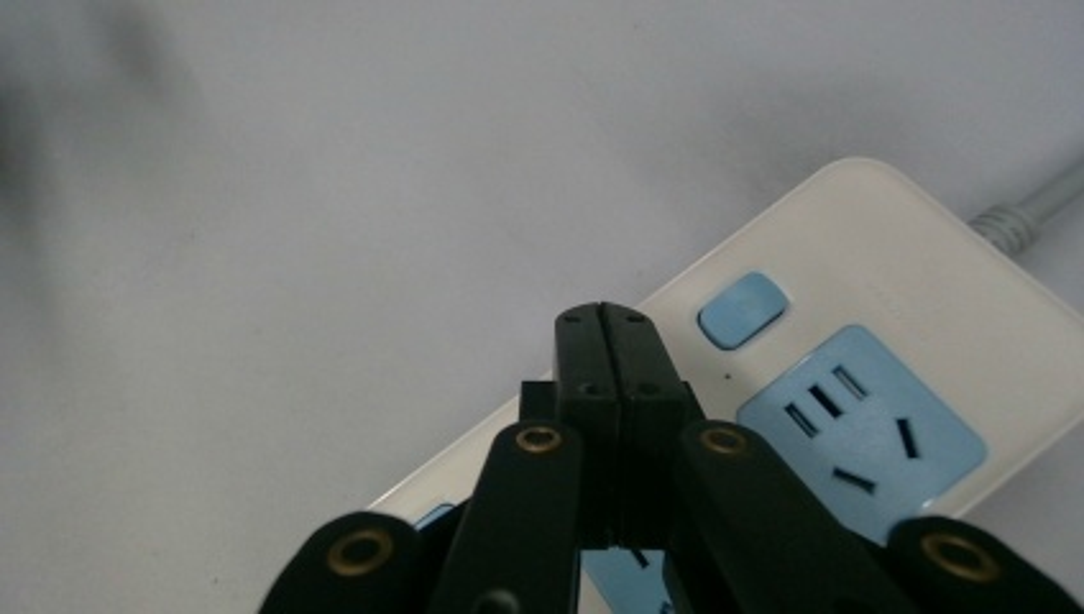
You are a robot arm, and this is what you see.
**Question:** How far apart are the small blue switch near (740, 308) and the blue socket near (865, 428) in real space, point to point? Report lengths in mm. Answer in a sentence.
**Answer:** The segment joining the small blue switch near (740, 308) and the blue socket near (865, 428) has a length of 34 millimeters.

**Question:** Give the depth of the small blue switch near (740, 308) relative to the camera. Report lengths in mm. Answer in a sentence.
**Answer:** In this image, the depth of the small blue switch near (740, 308) is roughly 123 millimeters.

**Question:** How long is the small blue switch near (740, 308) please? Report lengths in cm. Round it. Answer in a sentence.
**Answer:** Based on the photo, the length of the small blue switch near (740, 308) is estimated at 2 centimeters.

